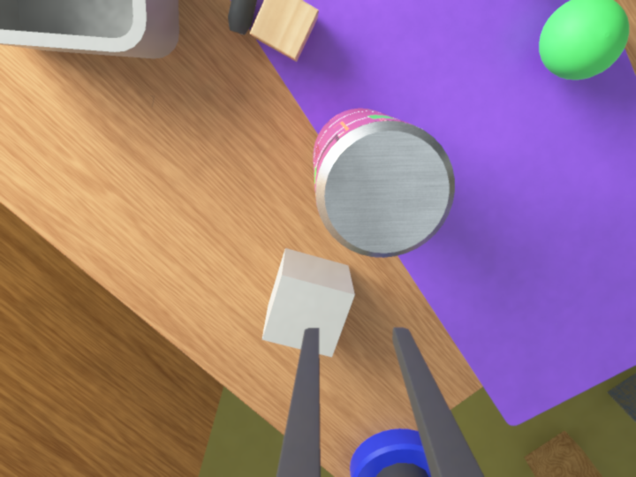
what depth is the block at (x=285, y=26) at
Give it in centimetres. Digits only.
26.3
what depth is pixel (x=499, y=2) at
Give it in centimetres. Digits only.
28.9
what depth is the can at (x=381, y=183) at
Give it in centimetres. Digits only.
20.3
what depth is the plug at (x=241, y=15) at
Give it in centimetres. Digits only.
27.5
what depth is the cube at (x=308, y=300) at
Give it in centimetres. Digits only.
30.1
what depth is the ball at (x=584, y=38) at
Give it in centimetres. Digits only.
25.5
